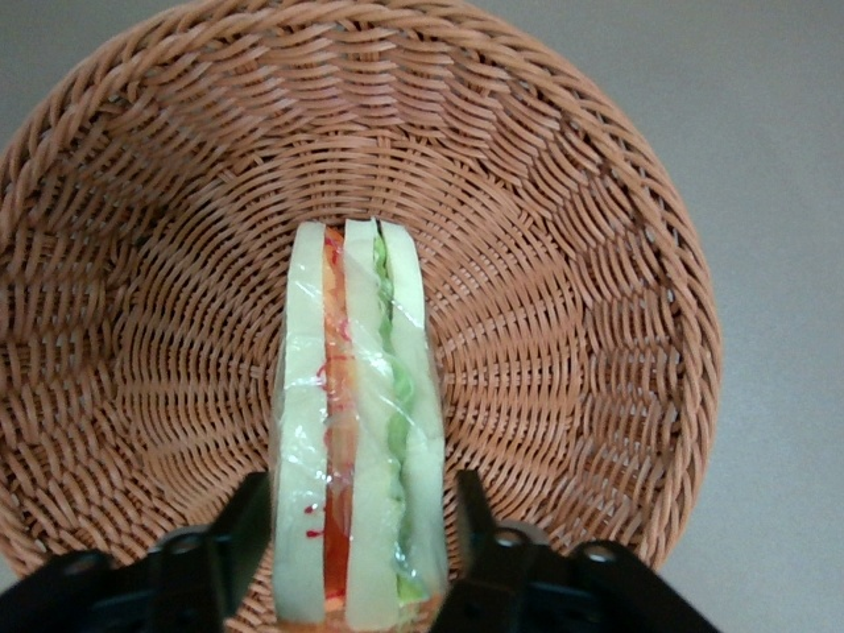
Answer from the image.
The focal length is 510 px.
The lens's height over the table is 24 centimeters.
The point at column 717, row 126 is 0 centimeters above the table.
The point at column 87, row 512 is 4 centimeters above the table.
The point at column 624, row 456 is 3 centimeters above the table.
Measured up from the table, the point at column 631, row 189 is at 5 centimeters.
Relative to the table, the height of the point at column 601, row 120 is 5 centimeters.
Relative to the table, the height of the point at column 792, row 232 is 0 centimeters.
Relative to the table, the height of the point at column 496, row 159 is 2 centimeters.
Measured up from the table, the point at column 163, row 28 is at 6 centimeters.
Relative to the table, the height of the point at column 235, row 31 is 5 centimeters.
